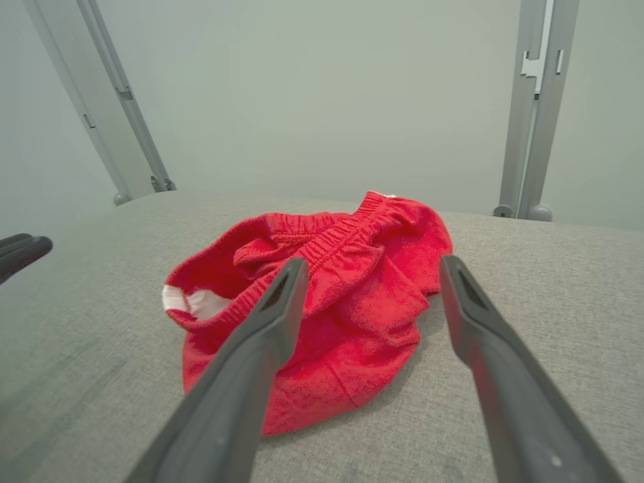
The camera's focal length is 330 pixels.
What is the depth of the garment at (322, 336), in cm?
20.5
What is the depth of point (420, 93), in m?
0.596
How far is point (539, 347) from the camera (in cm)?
20.8
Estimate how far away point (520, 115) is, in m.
0.555
